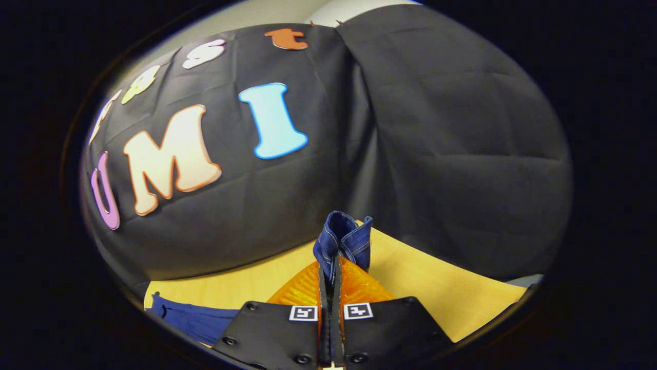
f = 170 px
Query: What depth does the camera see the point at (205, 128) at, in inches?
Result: 13.6 inches
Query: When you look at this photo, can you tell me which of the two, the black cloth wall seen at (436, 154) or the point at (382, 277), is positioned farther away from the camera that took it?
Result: the black cloth wall seen at (436, 154)
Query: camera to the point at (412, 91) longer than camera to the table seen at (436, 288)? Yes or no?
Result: yes
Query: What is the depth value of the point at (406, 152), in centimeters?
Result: 64.4 centimeters
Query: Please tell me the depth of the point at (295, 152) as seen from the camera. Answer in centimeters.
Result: 49.2 centimeters
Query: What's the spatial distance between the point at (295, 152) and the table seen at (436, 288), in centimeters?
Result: 56.2 centimeters
